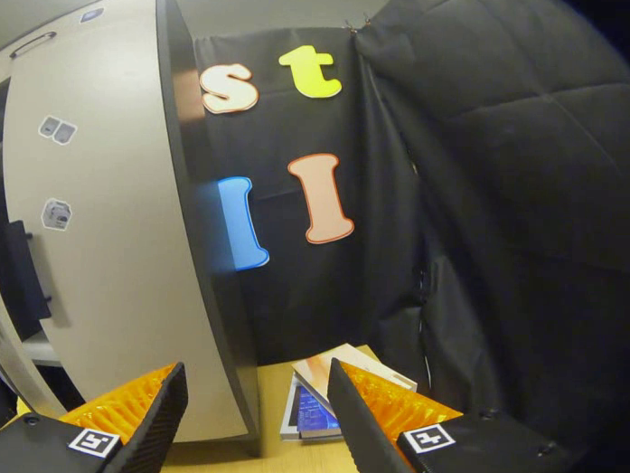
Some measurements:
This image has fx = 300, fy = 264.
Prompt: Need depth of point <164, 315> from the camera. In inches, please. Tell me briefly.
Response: The camera sees point <164, 315> at a depth of 12 inches.

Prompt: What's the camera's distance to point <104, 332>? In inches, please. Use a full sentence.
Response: The estimated depth of point <104, 332> from the camera is 10 inches.

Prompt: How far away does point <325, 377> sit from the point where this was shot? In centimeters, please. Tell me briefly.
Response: The distance between the lens and point <325, 377> is 57 centimeters.

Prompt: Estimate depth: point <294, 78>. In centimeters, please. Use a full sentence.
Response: From the viewpoint of this photo, point <294, 78> is 83 centimeters away.

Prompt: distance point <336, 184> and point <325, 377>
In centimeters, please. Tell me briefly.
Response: The estimated distance from point <325, 377> to point <336, 184> is 62 centimeters.

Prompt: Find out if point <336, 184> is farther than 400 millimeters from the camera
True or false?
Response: true

